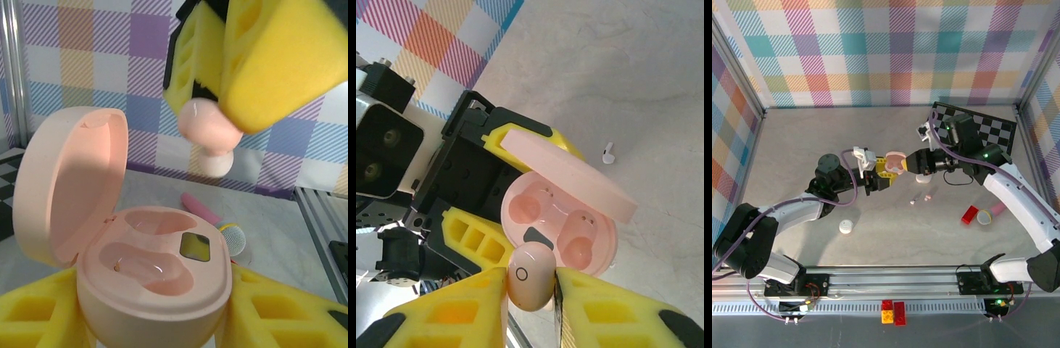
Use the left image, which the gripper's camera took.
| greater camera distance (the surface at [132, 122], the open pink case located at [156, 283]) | The surface at [132, 122]. |
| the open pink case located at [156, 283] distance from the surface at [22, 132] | 81.2 cm. |
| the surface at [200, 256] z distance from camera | 7.5 cm. |
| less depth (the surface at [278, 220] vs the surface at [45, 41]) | The surface at [278, 220]. |
